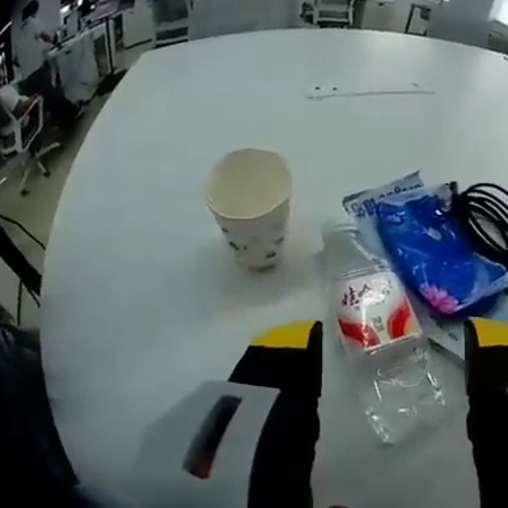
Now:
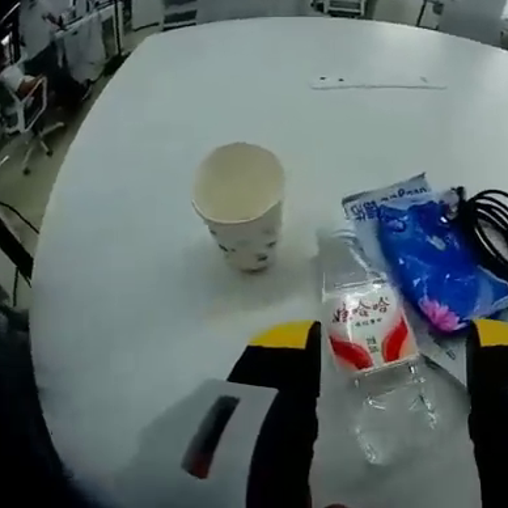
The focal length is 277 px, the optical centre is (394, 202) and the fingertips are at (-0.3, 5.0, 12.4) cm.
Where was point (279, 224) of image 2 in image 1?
[287, 221]
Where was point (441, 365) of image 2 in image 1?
[444, 347]
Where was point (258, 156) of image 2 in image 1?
[266, 159]
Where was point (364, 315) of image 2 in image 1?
[369, 298]
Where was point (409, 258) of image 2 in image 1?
[407, 249]
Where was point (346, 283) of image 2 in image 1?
[351, 270]
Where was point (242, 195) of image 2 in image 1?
[253, 193]
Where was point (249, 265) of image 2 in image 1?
[258, 262]
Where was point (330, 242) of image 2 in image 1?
[334, 236]
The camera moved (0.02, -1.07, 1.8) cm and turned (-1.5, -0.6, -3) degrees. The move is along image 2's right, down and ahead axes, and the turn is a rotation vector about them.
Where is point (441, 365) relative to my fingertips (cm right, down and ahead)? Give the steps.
Match in image 1: (444, 347)
Lens distortion: too large to triangulate
Depth ≈ 17.2 cm
Right of the camera ≈ 3.4 cm
Down from the camera ≈ 11.8 cm
From the fingertips = (right, down, depth) − fingertips = (3.4, 11.8, 17.2) − (-0.3, 5.0, 12.4) = (3.7, 6.8, 4.8) cm
Is that point where the fingertips would close? no
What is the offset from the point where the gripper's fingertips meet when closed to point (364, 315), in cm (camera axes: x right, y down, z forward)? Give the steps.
Match in image 1: (369, 298)
Lens distortion: too large to triangulate
Depth ≈ 14.7 cm
Right of the camera ≈ -1.7 cm
Down from the camera ≈ 6.4 cm
From the fingertips = (right, down, depth) − fingertips = (-1.7, 6.4, 14.7) − (-0.3, 5.0, 12.4) = (-1.4, 1.4, 2.3) cm
Is that point where the fingertips would close? no
